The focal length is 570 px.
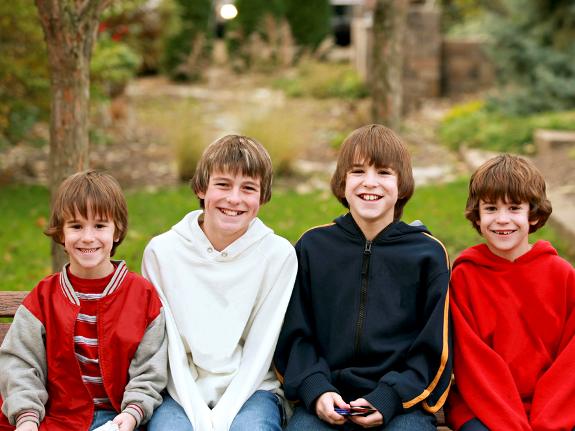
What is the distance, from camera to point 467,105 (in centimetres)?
1125

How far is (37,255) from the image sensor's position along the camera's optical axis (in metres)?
5.29

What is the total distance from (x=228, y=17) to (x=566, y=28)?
794 centimetres

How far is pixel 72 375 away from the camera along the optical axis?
2250 millimetres

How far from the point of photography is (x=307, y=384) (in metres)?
2.32

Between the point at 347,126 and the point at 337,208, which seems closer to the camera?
the point at 337,208

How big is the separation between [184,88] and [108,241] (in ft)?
44.5

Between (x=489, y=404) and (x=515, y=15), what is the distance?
1039 cm

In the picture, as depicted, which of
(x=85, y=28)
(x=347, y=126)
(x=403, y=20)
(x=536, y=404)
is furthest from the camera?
(x=347, y=126)

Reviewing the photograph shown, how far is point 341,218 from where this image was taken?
254cm

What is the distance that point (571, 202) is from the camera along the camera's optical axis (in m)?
6.11

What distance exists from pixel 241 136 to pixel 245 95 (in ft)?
22.9

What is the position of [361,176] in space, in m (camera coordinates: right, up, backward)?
(0.32, 0.17, -2.45)

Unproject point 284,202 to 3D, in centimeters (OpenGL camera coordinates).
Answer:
(-3, 15, -676)

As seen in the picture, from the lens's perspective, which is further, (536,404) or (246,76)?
(246,76)

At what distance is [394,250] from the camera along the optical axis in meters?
2.42

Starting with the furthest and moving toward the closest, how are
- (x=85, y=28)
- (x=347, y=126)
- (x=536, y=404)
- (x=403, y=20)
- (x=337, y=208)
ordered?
(x=347, y=126) → (x=403, y=20) → (x=337, y=208) → (x=85, y=28) → (x=536, y=404)

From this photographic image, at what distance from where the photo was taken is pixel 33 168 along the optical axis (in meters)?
8.16

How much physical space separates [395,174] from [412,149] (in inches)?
281

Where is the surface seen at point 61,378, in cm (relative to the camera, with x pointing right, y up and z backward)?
(-87, -63, -224)

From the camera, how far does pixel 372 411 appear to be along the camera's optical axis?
2.22 meters

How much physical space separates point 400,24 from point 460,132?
238 cm

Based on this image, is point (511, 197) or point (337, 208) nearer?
point (511, 197)
